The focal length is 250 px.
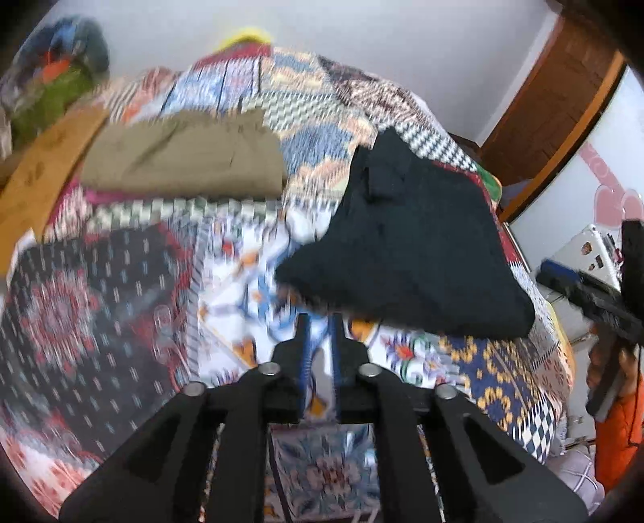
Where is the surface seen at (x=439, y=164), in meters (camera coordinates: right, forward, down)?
(0.206, 0.383, -0.169)

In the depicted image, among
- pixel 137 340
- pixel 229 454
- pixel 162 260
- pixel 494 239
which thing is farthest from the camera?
pixel 494 239

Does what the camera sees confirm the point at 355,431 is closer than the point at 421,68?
Yes

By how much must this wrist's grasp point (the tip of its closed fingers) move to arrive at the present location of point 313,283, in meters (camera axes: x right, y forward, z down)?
(-0.006, 0.038, -0.019)

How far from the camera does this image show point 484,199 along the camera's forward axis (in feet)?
0.94

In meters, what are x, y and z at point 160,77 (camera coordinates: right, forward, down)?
(-0.571, 0.546, -0.641)

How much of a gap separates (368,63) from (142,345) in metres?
1.73

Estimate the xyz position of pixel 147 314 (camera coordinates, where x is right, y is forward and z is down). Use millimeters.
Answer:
(-143, 161, 44)

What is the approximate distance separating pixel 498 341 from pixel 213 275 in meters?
0.28

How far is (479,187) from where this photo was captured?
297 millimetres

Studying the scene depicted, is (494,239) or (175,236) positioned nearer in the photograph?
(175,236)

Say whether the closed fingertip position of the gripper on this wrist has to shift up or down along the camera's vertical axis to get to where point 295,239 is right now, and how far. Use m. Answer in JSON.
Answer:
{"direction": "up", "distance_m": 0.053}

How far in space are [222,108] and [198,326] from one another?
0.42 meters

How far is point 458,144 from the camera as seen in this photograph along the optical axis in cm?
185.9

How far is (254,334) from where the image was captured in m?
0.17

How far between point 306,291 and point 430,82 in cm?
192.9

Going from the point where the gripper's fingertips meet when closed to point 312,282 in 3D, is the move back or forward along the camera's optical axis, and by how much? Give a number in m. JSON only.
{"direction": "forward", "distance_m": 0.038}

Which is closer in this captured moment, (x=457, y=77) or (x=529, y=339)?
(x=529, y=339)

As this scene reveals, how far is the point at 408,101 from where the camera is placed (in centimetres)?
50.7

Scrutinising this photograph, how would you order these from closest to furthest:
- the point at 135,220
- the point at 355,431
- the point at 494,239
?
the point at 355,431 → the point at 135,220 → the point at 494,239

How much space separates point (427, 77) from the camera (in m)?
1.30

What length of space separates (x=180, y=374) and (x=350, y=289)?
0.15 m

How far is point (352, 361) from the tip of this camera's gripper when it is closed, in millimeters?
49

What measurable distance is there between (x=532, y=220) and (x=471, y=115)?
121.9 centimetres

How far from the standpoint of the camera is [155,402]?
0.13m

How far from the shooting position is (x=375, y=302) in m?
0.17

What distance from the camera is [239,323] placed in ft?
0.60
